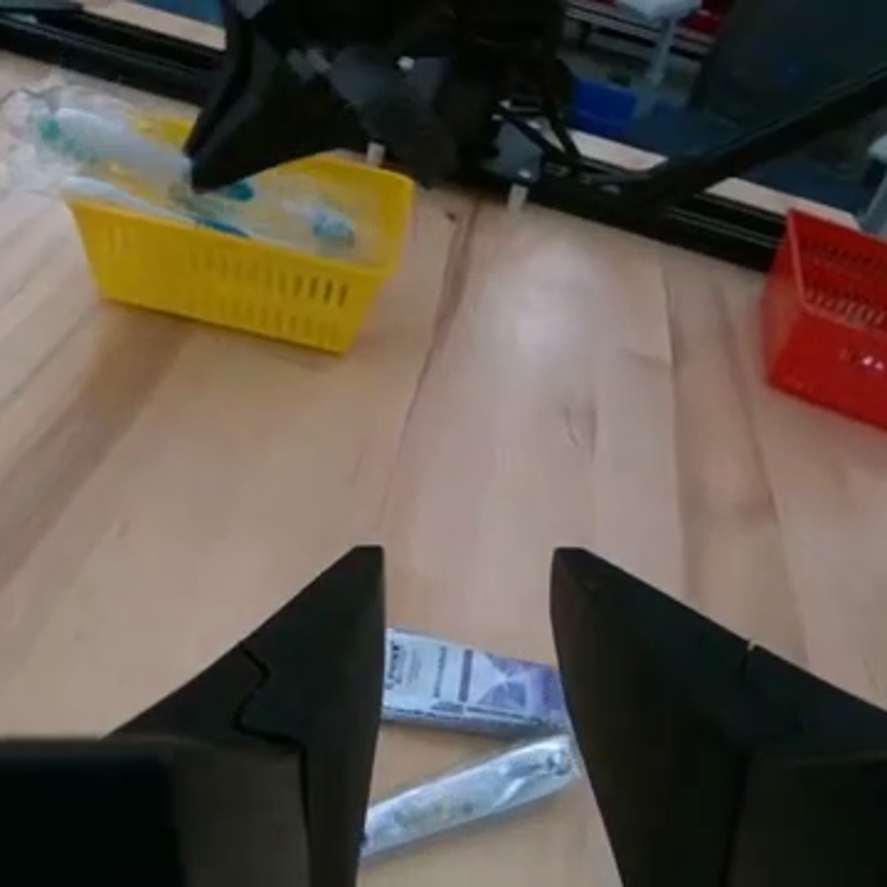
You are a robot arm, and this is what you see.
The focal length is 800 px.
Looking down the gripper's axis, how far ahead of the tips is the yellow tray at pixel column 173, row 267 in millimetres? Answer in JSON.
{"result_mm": 276}
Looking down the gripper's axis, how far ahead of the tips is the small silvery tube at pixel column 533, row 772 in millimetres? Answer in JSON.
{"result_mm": 101}
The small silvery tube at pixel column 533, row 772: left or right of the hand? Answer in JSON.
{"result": "right"}
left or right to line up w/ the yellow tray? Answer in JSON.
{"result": "left"}
